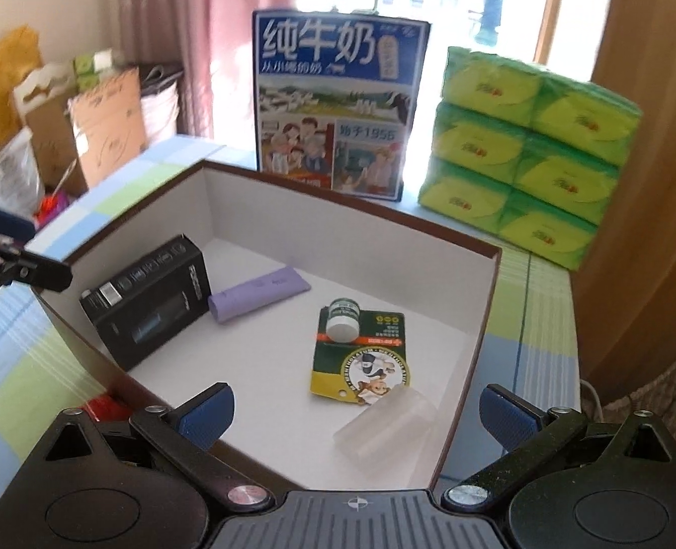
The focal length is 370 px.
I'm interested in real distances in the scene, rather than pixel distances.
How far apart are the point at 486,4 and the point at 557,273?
1.711 meters

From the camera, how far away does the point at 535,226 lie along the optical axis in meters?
0.464

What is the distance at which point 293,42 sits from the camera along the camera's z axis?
0.417m

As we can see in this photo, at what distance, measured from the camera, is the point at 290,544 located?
0.044 metres

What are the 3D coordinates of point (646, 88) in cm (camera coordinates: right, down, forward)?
(43.9, -28.1, 35.6)

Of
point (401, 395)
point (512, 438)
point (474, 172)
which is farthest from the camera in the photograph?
point (474, 172)

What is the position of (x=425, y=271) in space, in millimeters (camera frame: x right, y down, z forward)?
(85, -3, 358)

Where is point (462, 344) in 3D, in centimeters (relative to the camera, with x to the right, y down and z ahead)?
(12.9, 7.1, 36.9)

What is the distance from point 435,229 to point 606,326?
0.588 metres

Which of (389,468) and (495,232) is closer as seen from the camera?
(389,468)

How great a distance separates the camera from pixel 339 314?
0.356 metres

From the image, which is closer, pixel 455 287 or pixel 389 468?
pixel 389 468

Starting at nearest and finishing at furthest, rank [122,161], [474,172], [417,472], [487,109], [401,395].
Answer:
[417,472], [401,395], [487,109], [474,172], [122,161]

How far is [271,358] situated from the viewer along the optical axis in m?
0.353

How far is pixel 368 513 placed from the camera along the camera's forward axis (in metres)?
0.051

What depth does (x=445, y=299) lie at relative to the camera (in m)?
0.366

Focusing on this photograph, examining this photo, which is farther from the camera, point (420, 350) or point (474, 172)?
point (474, 172)

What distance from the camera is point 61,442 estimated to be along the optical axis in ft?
0.207

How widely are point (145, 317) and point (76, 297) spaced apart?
0.247 ft

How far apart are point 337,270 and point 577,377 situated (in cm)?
29.5

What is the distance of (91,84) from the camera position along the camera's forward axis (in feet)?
3.612

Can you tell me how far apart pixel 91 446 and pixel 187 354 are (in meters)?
0.306

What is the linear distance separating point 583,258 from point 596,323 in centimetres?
31.5
